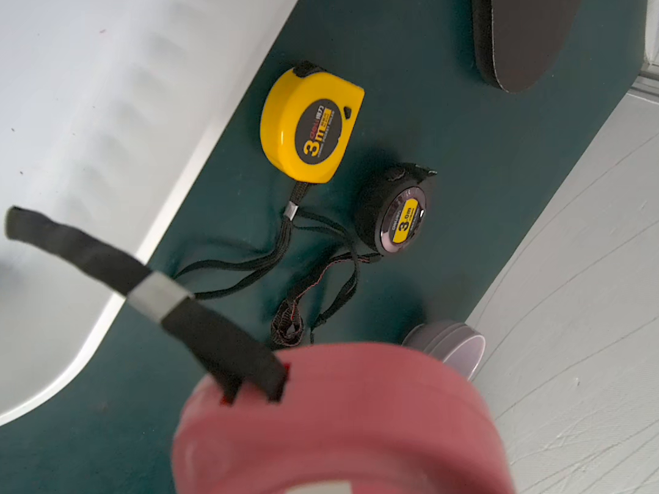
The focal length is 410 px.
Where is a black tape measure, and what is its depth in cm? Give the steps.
Location: (393, 195)
Endpoints: (376, 250), (406, 163)
Apparent size = sqrt((406 - 376)**2 + (250 - 163)**2) = 92 px
True size ~ 6.3 cm
Distance from the camera = focal length * true size / apparent size = 410 * 6.3 / 92 = 28.1 cm
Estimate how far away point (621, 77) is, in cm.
49.2
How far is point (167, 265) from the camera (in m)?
0.235
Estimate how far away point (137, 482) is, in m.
0.307
